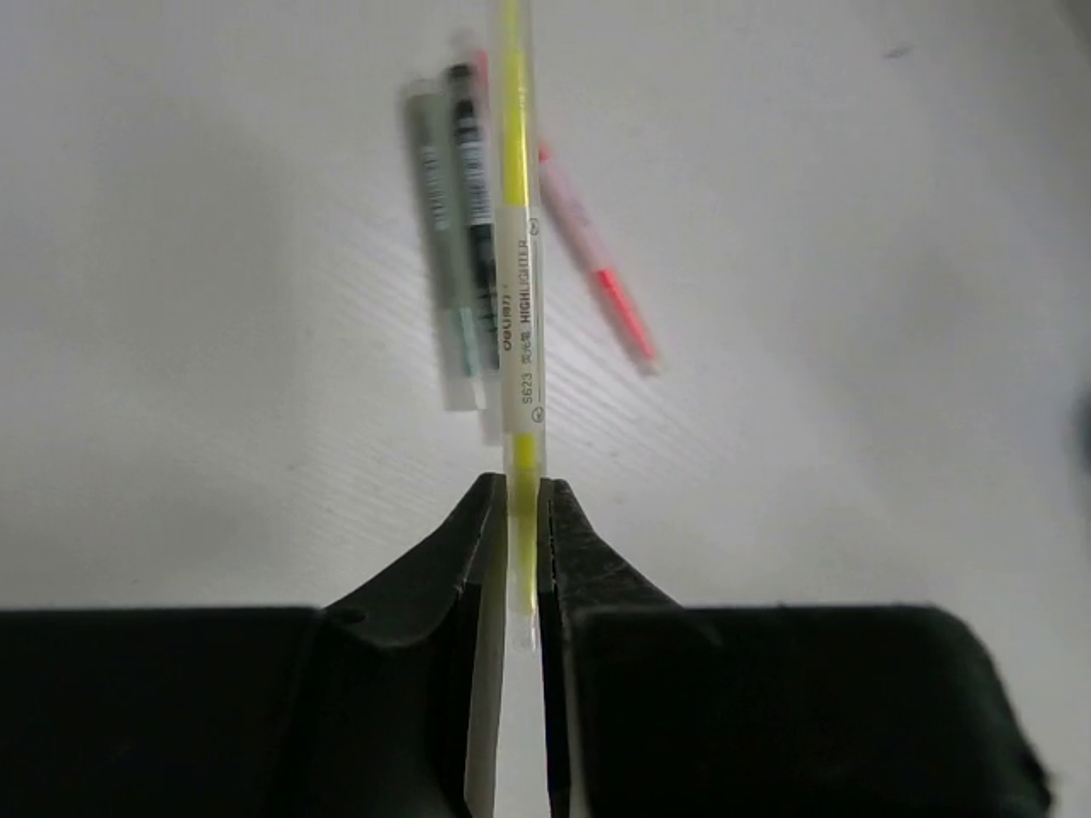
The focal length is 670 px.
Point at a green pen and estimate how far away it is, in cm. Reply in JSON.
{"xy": [427, 103], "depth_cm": 23.6}
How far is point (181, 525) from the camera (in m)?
0.209
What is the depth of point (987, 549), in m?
0.425
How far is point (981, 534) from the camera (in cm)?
42.1
